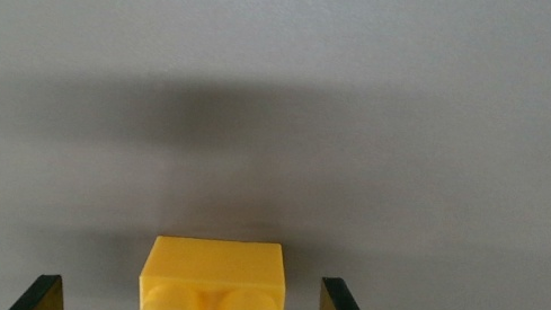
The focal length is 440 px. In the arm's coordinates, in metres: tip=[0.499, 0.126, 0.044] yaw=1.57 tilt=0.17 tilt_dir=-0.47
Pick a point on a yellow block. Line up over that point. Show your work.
Yellow block: at (209, 291)
Spot straight below the gripper: (209, 219)
Offset right in the picture ~ 0.003 m
Offset up in the picture ~ -0.016 m
Picture right, in the arm's axes = (cos(yaw), sin(yaw)) = (cos(1.57), sin(1.57)) = (0.001, 1.000)
Picture up, in the arm's axes = (-sin(yaw), cos(yaw)) = (-1.000, 0.001)
Move = offset right * picture right + offset up * picture up = 0.003 * (0.001, 1.000) + (-0.016) * (-1.000, 0.001) = (0.016, 0.003) m
New position = tip + move = (0.499, 0.126) + (0.016, 0.003) = (0.515, 0.129) m
Distance to move = sqrt(0.016**2 + 0.003**2) = 0.016 m
Already lined up (within 0.02 m)? 0.016 < 0.02, so yes
